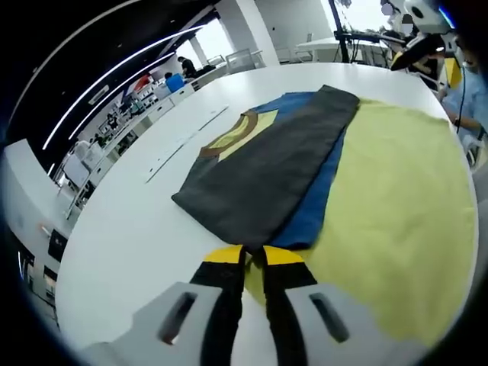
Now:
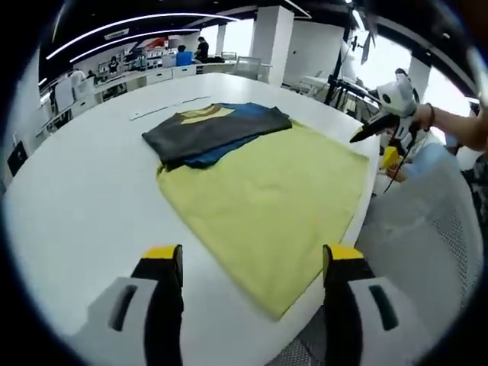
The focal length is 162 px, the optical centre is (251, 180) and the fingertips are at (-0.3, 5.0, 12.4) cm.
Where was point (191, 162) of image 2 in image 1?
[289, 245]
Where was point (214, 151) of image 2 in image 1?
[308, 201]
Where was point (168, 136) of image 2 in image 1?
[214, 190]
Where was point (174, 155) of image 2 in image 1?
[250, 233]
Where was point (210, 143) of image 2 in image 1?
[293, 187]
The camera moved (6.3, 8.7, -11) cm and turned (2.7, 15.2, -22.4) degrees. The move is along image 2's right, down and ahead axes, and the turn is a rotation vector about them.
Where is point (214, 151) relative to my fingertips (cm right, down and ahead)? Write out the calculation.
Match in image 1: (308, 201)
Lens distortion: small
Corrected for the turn = (308, 201) rotated by (-2.7, -15.2, 22.4) degrees = (251, 219)
Disparity in y = 219 - 151 = 68 px
Pixels from centre = 219 - 180 = 39 px
Depth = (focal length * move down - pixels from centre * move ahead) / disparity = (162 * 8.7 - 39 * (-11)) / 68 = (1409.4 - (-429)) / 68 = 1838.4 / 68 = 27.0 cm
Right of the camera: about -6.3 cm
Down from the camera: about -5.0 cm
Offset = (right, down, depth) - fingertips = (-6.3, -5.0, 27.0) - (-0.3, 5.0, 12.4) = (-6.0, -10.0, 14.6) cm
Is that point where the fingertips would close? no
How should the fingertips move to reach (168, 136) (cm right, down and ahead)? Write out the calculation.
Match in image 1: (214, 190)
Lens distortion: too large to triangulate
Depth by eye: about 28.5 cm
Right of the camera: about -16.6 cm
Down from the camera: about -8.7 cm
Offset = (right, down, depth) - fingertips = (-16.6, -8.7, 28.5) - (-0.3, 5.0, 12.4) = (-16.3, -13.7, 16.1) cm
Is that point where the fingertips would close? no
